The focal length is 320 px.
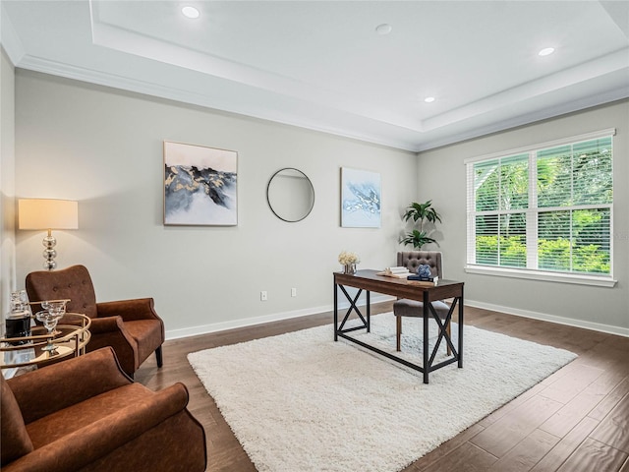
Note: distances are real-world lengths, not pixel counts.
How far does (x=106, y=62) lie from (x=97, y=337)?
2.45 m

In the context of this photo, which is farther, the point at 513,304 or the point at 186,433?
the point at 513,304

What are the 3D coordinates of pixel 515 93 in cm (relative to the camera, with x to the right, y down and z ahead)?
(247, -174, 388)

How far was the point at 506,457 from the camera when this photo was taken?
1670 millimetres

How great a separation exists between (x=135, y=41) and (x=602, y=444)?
4.42 metres

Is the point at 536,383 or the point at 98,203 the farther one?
the point at 98,203

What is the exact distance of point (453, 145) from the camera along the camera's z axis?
17.3 ft

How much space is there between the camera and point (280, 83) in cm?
358

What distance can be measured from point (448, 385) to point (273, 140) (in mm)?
3379

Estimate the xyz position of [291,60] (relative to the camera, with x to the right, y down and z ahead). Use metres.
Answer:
(-0.23, -1.78, 3.21)

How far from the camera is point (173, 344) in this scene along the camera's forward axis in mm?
3312

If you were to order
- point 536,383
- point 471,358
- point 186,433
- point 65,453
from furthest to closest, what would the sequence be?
point 471,358 > point 536,383 > point 186,433 > point 65,453

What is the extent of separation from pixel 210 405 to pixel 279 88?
125 inches

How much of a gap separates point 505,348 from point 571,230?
201 cm

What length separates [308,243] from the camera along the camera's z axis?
14.8ft

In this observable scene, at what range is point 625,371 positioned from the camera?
8.71 feet

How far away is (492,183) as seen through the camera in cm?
483

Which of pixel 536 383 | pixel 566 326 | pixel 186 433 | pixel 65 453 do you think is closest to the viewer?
pixel 65 453

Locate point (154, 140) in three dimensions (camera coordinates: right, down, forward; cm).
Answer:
(-172, -103, 341)

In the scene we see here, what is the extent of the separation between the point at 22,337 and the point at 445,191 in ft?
18.0

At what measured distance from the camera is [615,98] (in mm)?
3604

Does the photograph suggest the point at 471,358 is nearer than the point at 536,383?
No

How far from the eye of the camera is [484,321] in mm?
4141
